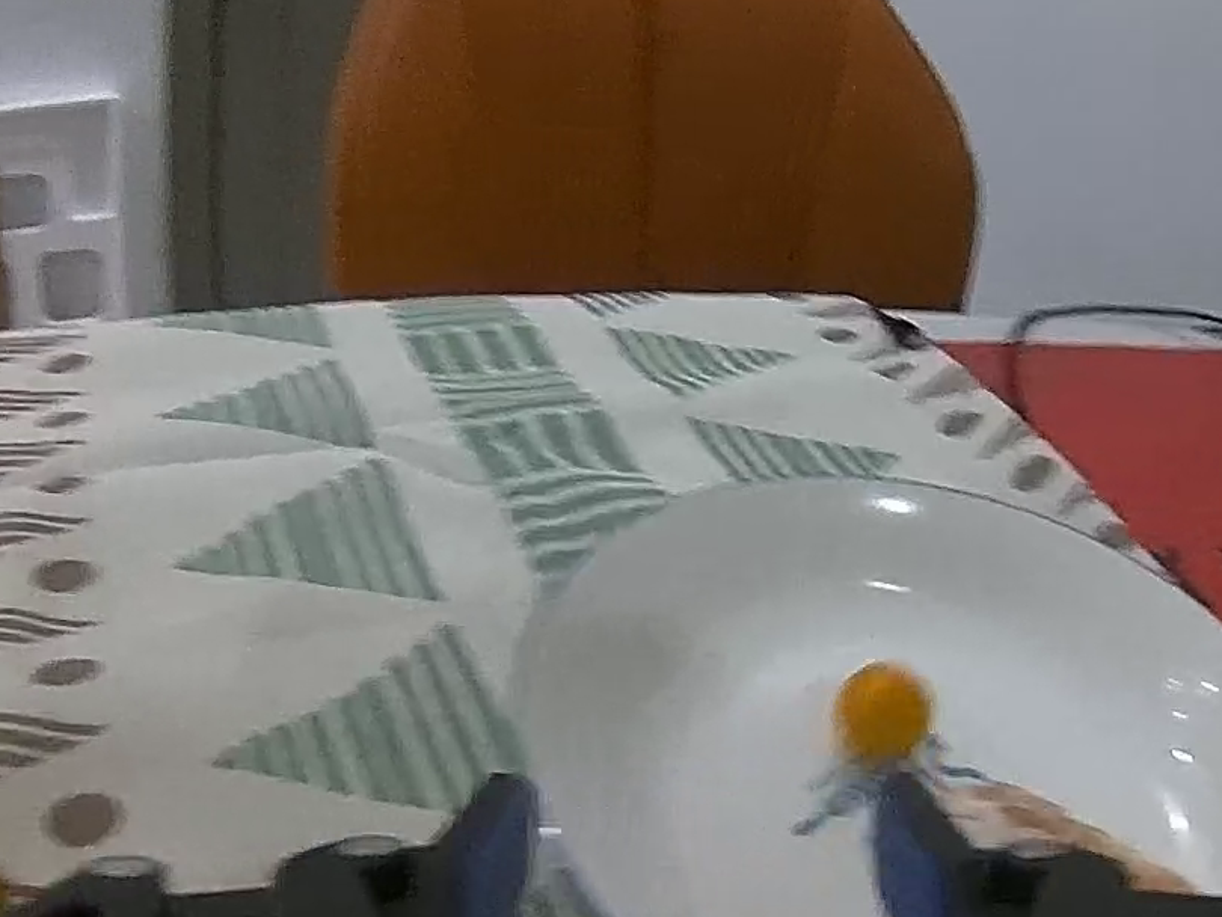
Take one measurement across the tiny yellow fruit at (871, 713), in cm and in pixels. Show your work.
Physical size ≈ 2.4 cm
Edge pixels: (835, 713), (930, 713)
Apparent size = 930 - 835 = 95 px
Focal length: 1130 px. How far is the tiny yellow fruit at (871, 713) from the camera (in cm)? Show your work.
Distance from the camera = focal length × physical size / apparent size = 1130 × 2.4 / 95 = 28.5 cm
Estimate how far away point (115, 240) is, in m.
1.43
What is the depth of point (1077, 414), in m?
0.51
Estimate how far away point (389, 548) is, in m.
0.33
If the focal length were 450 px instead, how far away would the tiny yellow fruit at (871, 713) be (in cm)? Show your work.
Distance from the camera = focal length × physical size / apparent size = 450 × 2.4 / 95 = 11.4 cm
